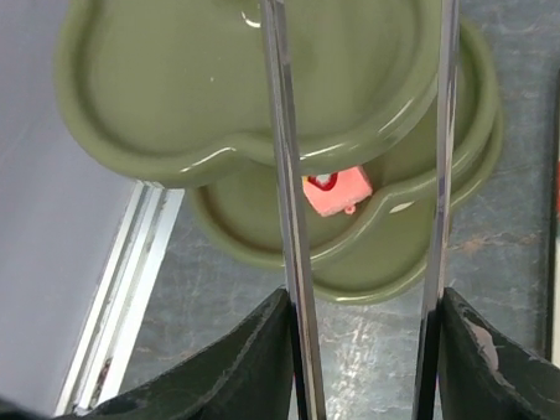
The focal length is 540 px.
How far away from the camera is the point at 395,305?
0.445 metres

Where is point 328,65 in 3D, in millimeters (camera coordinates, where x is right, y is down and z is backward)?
(22, -62, -232)

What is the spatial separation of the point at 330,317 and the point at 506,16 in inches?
12.33

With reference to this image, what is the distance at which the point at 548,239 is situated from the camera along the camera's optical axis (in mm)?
404

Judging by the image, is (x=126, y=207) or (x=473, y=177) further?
(x=126, y=207)

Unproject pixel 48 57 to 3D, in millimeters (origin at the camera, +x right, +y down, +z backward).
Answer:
(-170, -114, -442)

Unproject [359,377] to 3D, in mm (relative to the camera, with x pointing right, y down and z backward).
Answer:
(68, 142, -443)

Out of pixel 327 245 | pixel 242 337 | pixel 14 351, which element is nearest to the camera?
pixel 242 337

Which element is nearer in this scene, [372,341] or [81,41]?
[81,41]

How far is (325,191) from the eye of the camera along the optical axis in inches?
11.72

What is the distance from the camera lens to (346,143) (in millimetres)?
216

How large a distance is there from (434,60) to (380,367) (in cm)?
29.9

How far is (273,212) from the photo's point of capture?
34.8cm

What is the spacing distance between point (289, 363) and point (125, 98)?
0.177m

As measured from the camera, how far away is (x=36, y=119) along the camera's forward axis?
45.1 cm

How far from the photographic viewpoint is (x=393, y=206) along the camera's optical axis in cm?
32.1

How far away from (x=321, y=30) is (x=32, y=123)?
0.967ft

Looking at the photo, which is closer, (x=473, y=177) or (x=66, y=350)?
(x=473, y=177)

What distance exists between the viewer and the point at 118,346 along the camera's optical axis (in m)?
0.522

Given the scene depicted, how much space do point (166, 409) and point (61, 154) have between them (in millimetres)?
448

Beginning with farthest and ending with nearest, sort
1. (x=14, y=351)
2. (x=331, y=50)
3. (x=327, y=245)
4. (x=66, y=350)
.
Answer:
(x=66, y=350), (x=14, y=351), (x=327, y=245), (x=331, y=50)

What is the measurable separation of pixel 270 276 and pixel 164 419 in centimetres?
41.8

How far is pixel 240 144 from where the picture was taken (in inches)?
9.01
